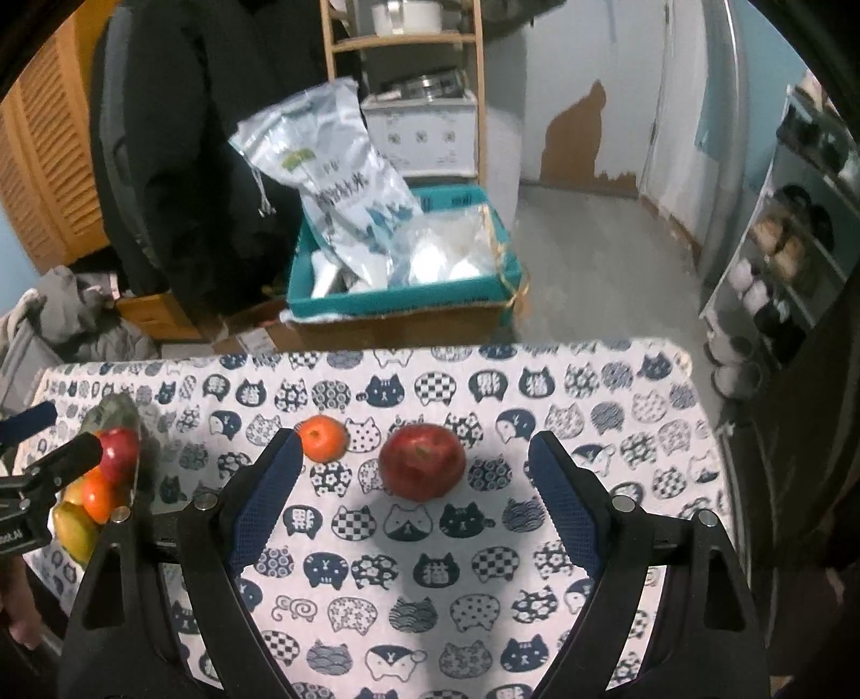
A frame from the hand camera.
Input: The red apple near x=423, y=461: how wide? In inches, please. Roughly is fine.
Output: 3 inches
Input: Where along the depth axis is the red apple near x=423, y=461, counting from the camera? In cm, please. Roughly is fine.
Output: 25 centimetres
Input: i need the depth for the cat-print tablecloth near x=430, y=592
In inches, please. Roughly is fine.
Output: 9 inches
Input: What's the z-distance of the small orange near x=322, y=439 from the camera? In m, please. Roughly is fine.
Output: 0.28 metres
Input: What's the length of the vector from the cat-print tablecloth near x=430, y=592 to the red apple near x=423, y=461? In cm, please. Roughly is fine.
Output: 12 centimetres
